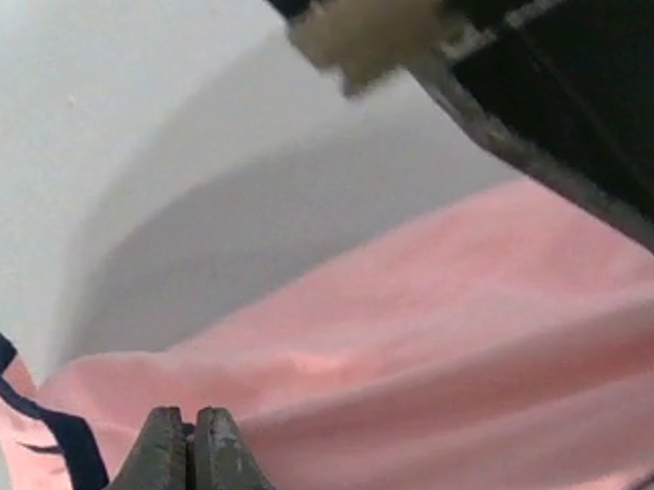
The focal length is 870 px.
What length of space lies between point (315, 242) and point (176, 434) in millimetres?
132

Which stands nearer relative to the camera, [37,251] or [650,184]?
[650,184]

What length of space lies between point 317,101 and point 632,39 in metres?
0.165

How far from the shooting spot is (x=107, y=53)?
0.269 meters

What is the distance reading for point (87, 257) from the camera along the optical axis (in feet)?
0.890

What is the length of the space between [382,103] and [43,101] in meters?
0.111

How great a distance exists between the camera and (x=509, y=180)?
0.773 feet

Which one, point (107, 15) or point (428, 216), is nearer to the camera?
point (428, 216)

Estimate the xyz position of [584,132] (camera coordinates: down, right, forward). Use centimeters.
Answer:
(-1.1, 2.6, 9.5)

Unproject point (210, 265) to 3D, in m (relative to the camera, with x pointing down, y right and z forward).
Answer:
(0.006, -0.035, 0.259)

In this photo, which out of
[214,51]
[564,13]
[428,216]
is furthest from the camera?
[214,51]

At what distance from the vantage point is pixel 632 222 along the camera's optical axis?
10.5cm

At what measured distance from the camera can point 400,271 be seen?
0.776ft

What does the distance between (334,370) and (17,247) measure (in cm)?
12.0

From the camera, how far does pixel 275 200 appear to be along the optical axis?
0.254 m

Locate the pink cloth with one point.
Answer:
[465, 382]

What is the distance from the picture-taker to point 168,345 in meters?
0.263

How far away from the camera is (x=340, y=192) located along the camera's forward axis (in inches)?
9.77
